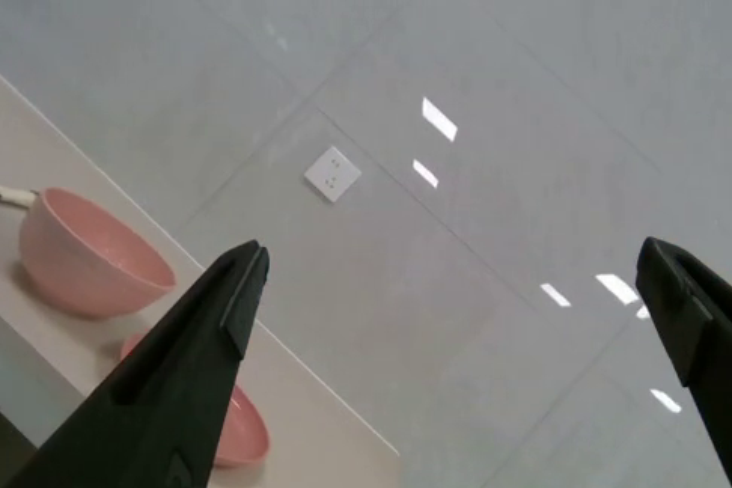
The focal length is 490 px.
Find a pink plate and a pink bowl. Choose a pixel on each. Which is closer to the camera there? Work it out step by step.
Pink plate: at (246, 443), depth ≈ 50.9 cm
Pink bowl: at (98, 271), depth ≈ 43.5 cm
Compare the depths: 43.5 < 50.9
Answer: pink bowl
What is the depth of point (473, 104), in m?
1.05
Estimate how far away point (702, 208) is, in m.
1.02
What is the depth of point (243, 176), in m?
1.04
